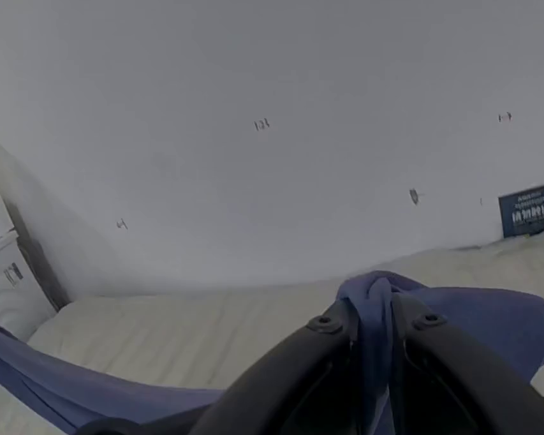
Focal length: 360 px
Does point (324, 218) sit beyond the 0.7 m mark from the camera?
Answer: Yes
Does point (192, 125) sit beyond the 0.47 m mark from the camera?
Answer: Yes
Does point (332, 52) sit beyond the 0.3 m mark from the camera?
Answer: Yes
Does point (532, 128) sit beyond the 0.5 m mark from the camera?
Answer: Yes
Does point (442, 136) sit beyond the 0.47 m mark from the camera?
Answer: Yes
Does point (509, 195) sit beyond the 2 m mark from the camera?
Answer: No
